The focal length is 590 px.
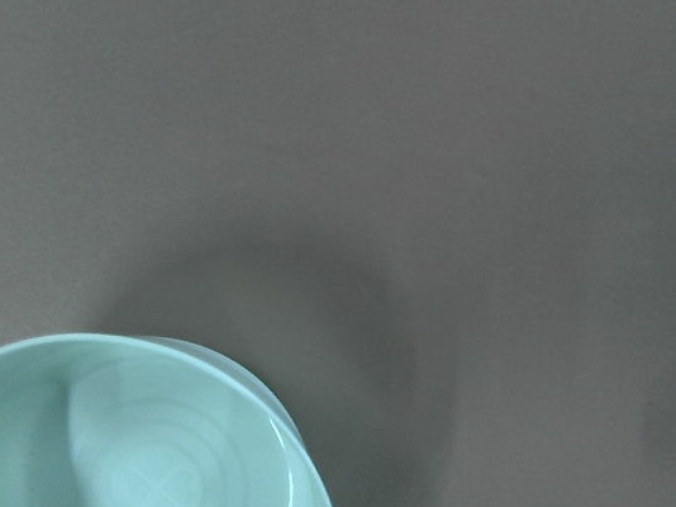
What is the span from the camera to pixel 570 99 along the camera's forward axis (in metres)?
0.171

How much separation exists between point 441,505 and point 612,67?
0.140 m

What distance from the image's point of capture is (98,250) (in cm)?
17.9

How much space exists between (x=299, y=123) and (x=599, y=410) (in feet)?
0.410

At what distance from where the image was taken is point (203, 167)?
0.176 meters

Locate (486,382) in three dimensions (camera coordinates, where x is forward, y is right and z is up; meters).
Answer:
(0.178, 0.045, -0.039)

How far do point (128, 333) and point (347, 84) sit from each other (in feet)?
0.327

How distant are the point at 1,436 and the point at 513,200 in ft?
0.518

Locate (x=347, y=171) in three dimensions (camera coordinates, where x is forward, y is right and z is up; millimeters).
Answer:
(175, 3, 24)

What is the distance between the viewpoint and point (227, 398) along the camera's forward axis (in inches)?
6.84

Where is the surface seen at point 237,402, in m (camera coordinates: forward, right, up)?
(0.174, -0.030, -0.044)

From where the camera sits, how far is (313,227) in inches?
6.93

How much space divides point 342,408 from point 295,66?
0.338 feet

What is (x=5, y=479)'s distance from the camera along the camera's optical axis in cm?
16.1

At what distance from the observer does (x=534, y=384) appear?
177mm

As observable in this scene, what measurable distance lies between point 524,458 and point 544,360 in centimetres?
3.1

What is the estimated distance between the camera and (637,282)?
6.86 inches

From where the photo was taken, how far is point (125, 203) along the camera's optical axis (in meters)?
0.177
